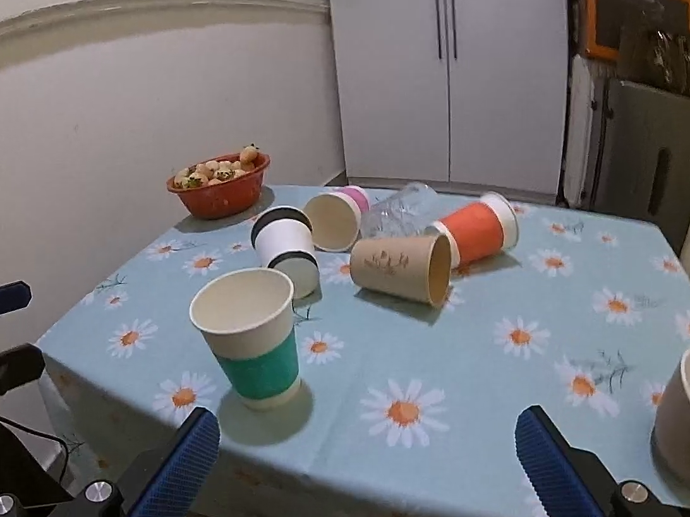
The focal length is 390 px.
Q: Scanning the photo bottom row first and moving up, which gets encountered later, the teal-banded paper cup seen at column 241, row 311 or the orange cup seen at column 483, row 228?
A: The orange cup
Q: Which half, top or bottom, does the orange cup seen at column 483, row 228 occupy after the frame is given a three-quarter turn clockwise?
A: Top
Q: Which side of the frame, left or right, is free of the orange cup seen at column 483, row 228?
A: Left
